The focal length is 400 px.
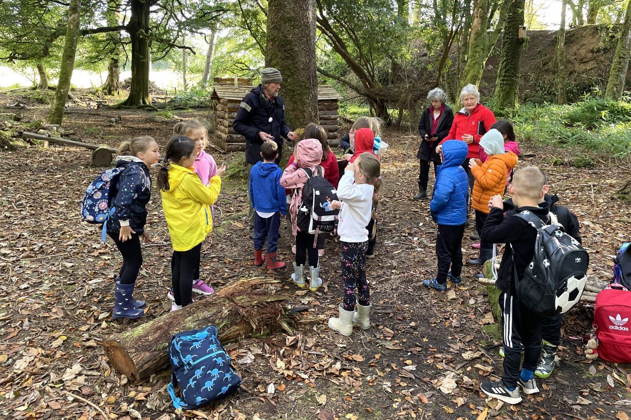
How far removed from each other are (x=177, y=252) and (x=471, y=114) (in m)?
4.52

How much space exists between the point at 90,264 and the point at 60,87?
8.97m

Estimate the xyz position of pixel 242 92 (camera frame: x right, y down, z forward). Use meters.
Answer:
(-2.20, -3.55, 12.14)

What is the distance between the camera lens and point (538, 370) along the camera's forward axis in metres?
3.27

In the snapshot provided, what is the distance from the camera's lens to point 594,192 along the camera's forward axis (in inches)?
283

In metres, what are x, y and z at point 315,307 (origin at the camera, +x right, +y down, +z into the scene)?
(0.00, 1.04, 4.26)

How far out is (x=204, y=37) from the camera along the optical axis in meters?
17.8

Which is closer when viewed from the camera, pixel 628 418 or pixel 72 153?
pixel 628 418

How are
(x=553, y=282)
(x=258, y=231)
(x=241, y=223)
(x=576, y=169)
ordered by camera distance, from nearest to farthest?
(x=553, y=282) → (x=258, y=231) → (x=241, y=223) → (x=576, y=169)

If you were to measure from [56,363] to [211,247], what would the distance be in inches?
97.1

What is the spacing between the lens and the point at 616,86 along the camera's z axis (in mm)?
12875

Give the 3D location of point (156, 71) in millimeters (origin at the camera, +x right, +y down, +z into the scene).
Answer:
(-29163, -25584, 73875)

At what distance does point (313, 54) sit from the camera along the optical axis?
20.3 feet

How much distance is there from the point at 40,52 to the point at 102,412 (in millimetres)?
19436

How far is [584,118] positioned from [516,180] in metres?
11.3

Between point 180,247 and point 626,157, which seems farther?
point 626,157

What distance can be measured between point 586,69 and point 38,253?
2010cm

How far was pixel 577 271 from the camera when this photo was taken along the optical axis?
2.64 m

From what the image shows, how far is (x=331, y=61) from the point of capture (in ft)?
57.1

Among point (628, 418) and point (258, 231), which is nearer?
point (628, 418)

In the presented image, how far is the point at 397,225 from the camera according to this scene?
6.41m

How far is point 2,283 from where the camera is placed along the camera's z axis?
4.54m

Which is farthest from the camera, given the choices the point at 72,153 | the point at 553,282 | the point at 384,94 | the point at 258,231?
the point at 384,94
